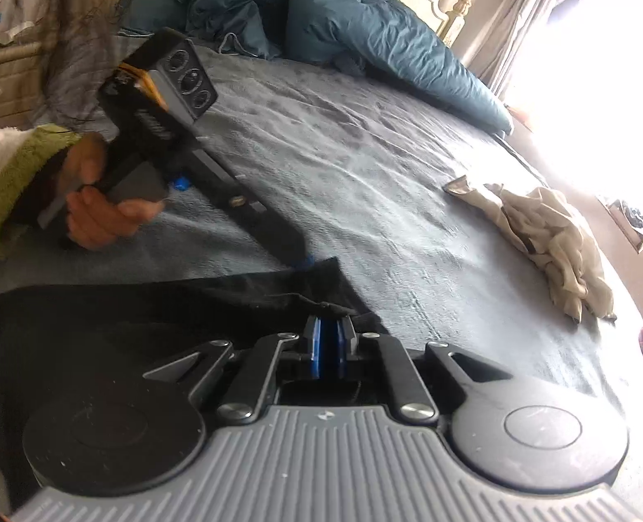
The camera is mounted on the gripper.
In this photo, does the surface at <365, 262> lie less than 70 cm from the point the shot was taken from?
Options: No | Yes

Yes

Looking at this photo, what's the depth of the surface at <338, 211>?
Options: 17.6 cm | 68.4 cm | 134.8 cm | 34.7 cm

34.7 cm

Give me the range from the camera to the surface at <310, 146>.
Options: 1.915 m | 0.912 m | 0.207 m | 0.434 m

0.434 m

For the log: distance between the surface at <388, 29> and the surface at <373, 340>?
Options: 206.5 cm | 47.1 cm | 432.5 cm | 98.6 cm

98.6 cm

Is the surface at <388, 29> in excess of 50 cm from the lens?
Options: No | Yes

Yes

